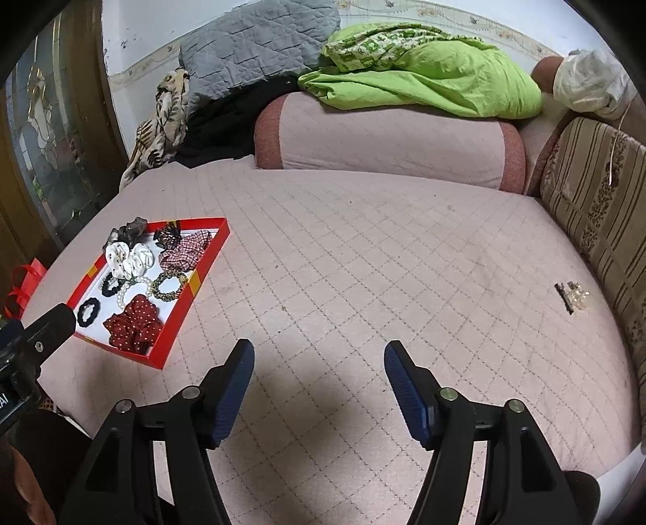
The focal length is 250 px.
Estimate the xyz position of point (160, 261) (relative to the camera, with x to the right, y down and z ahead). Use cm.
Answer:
(-24.1, -2.4, 32.2)

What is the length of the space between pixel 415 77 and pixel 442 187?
305 millimetres

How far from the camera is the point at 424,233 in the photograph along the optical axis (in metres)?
0.383

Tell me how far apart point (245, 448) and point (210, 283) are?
22.4 cm

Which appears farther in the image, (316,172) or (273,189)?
(316,172)

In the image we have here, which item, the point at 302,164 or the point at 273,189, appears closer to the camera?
the point at 273,189

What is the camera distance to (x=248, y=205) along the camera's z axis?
473mm

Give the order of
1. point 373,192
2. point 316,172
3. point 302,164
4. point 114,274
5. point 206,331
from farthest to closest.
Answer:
point 302,164 > point 316,172 > point 373,192 > point 114,274 > point 206,331

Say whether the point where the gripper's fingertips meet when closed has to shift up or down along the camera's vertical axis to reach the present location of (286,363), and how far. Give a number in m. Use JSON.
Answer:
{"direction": "down", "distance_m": 0.050}

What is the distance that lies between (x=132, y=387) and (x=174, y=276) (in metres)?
0.176

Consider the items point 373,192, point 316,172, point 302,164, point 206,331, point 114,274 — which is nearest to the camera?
point 206,331

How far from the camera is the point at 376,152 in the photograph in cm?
56.4

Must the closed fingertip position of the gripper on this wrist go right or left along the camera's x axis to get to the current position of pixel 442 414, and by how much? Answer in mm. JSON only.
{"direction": "right", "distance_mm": 40}

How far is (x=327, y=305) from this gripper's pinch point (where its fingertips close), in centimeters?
16.5

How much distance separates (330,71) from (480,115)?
1.428ft

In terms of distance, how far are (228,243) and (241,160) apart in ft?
1.418

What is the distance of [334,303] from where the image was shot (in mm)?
294

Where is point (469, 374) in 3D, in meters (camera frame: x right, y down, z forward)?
(0.160, 0.102, 0.213)

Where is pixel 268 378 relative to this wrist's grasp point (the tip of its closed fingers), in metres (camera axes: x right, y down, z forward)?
(-0.051, 0.063, 0.097)

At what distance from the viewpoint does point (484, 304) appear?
274 millimetres

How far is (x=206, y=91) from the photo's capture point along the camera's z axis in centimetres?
58.7

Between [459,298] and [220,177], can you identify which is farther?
[220,177]

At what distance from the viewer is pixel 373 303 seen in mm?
291

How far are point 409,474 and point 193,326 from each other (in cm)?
28.3

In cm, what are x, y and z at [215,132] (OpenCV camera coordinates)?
(-32.6, -45.7, 63.2)

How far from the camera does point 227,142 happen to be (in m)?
0.668

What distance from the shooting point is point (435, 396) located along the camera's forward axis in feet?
0.235
